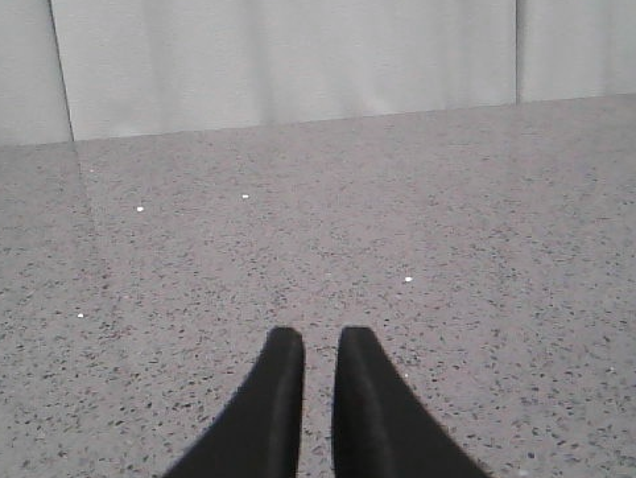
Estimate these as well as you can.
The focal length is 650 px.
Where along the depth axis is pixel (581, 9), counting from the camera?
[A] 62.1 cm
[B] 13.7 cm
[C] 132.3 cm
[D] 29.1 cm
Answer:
[A] 62.1 cm
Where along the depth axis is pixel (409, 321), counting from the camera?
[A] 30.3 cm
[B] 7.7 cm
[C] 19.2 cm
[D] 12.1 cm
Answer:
[A] 30.3 cm
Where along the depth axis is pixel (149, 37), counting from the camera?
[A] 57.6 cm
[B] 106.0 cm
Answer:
[A] 57.6 cm
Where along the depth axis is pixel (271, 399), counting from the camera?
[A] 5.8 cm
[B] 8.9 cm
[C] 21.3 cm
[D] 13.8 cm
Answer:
[B] 8.9 cm
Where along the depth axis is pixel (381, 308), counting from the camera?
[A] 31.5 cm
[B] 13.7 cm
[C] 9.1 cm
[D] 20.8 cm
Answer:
[A] 31.5 cm
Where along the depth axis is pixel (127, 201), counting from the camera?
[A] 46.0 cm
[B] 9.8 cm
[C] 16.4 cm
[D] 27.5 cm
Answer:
[A] 46.0 cm
